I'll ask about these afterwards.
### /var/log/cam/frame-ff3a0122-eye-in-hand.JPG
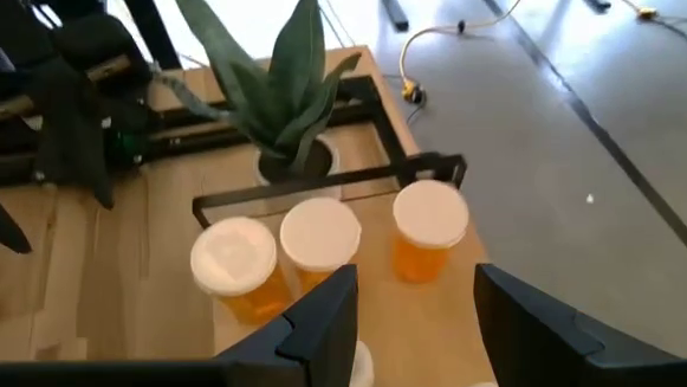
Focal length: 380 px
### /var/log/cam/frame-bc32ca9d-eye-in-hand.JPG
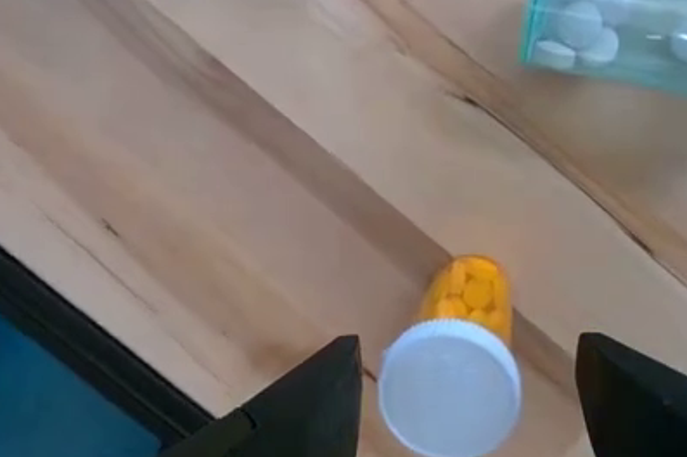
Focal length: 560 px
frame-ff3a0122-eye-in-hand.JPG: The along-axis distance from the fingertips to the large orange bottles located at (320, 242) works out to 9.7 centimetres.
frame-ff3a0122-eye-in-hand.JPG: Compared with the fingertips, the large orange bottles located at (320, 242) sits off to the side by 4.6 centimetres left.
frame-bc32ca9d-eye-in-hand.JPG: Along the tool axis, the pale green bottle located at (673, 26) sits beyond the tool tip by 4.1 centimetres.
